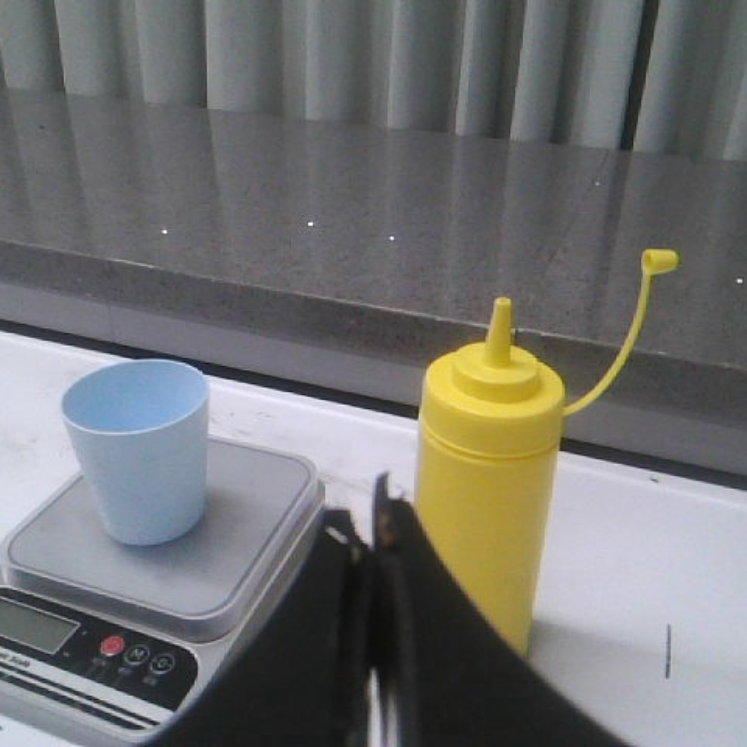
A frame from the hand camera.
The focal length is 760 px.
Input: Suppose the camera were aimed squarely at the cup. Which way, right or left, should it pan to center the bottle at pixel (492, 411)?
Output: right
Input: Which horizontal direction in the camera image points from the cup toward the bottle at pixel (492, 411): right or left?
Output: right
